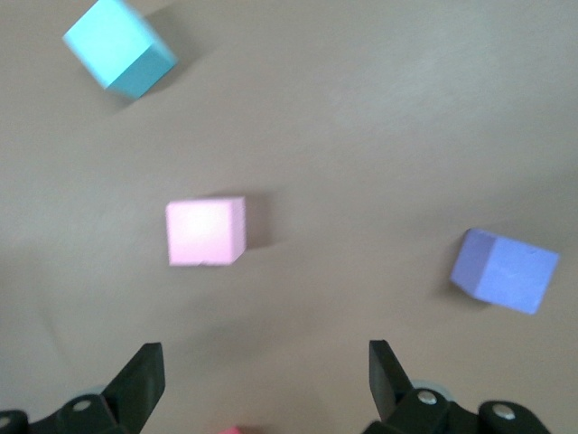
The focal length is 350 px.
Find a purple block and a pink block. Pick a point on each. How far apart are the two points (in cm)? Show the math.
Purple block: pixel (504, 271), depth ≈ 32.2 cm
Pink block: pixel (205, 228), depth ≈ 33.3 cm
Difference across the image ≈ 28.2 cm
Depth difference = 33.3 − 32.2 = 1.1 cm
Distance = √(difference across the image² + depth difference²) = √(28.2² + 1.1²) = 28.2 cm
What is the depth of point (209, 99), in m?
0.376
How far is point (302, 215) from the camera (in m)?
0.384
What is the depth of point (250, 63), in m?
0.367
